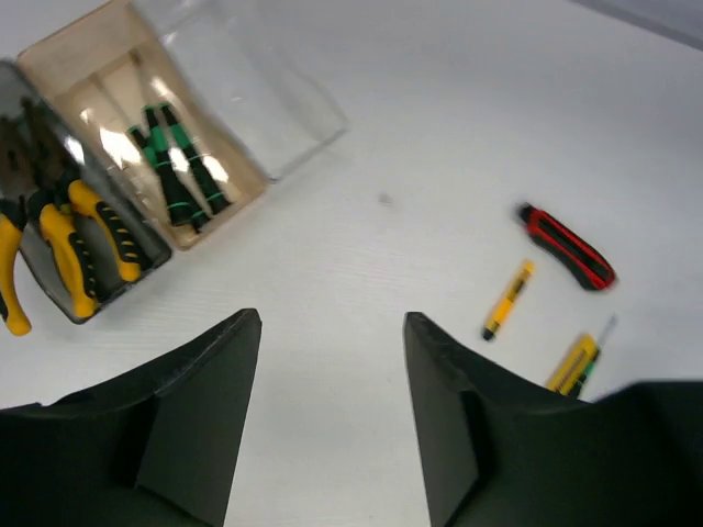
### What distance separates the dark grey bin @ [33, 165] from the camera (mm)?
About 304 mm

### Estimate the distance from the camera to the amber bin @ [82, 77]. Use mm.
About 327 mm

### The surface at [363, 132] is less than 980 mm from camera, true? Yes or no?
Yes

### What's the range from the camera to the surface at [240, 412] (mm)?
About 126 mm

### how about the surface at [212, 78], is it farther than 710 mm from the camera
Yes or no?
No

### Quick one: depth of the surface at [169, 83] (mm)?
About 345 mm

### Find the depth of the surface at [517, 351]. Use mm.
About 475 mm

